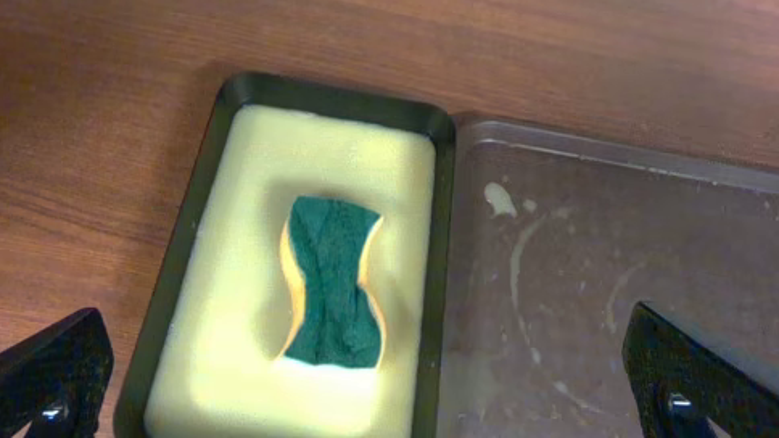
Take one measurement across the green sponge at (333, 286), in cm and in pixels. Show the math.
True size ~ 11.1 cm
Opposite edges: (332, 364), (336, 198)
Size in the image = sqrt((336 - 332)**2 + (364 - 198)**2) = 166 px
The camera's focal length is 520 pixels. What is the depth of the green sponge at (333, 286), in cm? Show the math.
Depth = focal length * true size / size in the image = 520 * 11.1 / 166 = 34.8 cm
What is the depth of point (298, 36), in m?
0.497
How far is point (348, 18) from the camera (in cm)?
51.5
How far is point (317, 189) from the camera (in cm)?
41.8
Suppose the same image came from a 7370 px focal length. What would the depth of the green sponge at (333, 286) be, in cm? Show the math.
Depth = focal length * true size / size in the image = 7370 * 11.1 / 166 = 492.8 cm
